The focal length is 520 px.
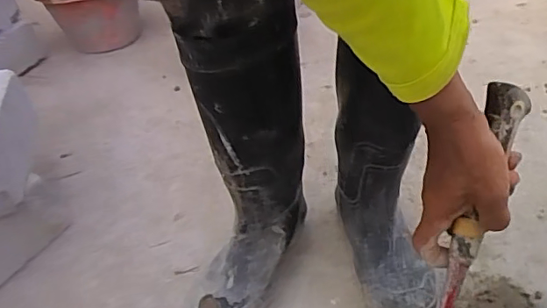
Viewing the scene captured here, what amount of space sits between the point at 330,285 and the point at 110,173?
45.7 centimetres

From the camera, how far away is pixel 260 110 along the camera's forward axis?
0.541m

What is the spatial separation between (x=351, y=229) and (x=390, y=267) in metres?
0.069

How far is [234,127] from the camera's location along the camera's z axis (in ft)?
1.756

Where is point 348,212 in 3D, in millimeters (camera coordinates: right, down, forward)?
(96, 74, 648)

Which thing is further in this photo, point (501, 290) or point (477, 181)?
point (501, 290)

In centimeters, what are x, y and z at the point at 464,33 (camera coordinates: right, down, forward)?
(14.8, -9.3, 39.1)

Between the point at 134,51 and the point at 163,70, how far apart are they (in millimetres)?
155

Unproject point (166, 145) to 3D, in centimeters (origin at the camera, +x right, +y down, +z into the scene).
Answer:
(-18.7, -1.6, 94.0)

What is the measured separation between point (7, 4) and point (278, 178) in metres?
0.858

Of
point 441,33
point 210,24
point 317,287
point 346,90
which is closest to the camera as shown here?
point 441,33

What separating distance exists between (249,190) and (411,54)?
0.283 m

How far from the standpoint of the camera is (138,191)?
2.859 feet

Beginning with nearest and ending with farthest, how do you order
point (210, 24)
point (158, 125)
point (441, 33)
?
1. point (441, 33)
2. point (210, 24)
3. point (158, 125)

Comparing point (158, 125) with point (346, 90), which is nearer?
point (346, 90)

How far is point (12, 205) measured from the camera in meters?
0.696

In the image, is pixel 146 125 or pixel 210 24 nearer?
pixel 210 24

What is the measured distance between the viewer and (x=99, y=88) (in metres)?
1.154

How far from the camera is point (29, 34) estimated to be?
4.060 feet

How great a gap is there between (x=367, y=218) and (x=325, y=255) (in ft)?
0.387

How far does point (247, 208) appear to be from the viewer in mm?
614

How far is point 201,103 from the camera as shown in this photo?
1.751ft

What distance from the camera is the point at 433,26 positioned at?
368 mm
